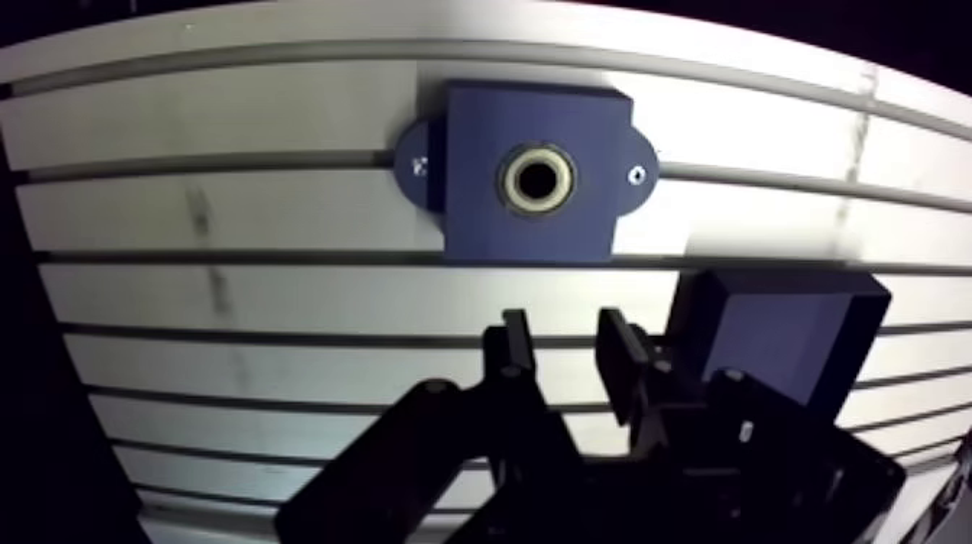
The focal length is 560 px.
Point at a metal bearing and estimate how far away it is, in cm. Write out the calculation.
Pixel: (538, 174)
Opposite edges: (499, 180), (574, 180)
Apparent span = 574 - 499 = 75 px
True span ≈ 3.1 cm
Distance from the camera = focal length · true span / apparent span = 560 · 3.1 / 75 = 23.1 cm
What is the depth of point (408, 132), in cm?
22.8
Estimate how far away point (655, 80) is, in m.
0.227
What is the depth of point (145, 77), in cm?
21.4
